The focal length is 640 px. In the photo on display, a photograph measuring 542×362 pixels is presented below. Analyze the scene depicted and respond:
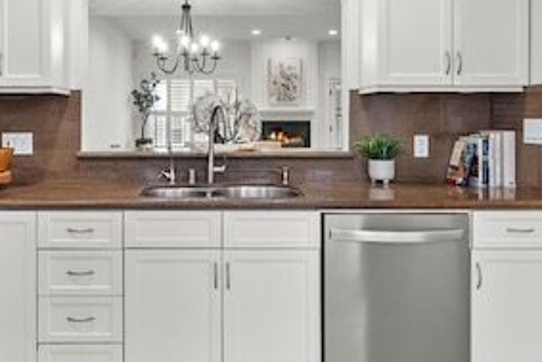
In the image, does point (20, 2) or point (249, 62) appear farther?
point (249, 62)

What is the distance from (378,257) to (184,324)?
33.3 inches

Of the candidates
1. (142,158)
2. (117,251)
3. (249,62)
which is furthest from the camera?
(249,62)

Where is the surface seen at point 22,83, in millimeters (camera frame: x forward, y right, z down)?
(2944, -1185, -465)

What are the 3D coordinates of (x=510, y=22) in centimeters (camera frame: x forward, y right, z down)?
(307, 111, -75)

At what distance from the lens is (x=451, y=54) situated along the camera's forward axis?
3067mm

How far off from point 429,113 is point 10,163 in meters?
2.21

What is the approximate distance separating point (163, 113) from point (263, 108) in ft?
5.67

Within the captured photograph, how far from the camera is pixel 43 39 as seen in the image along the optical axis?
2.92 m

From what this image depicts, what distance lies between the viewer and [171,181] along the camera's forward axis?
130 inches

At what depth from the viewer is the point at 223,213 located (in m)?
2.69

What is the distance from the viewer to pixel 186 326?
2711 mm

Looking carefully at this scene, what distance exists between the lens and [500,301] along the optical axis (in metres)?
2.80

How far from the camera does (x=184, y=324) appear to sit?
107 inches

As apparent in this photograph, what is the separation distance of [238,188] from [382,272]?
89 cm

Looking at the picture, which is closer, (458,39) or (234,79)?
(458,39)

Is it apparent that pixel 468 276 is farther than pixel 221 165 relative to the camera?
No

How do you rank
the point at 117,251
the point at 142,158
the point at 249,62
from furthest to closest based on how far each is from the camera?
1. the point at 249,62
2. the point at 142,158
3. the point at 117,251

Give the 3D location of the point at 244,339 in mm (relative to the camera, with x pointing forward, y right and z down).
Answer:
(2739, -119, 654)

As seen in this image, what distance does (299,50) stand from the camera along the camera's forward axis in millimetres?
10828

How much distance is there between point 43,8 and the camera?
114 inches

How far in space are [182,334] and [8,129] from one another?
1452mm

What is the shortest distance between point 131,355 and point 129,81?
8.46m
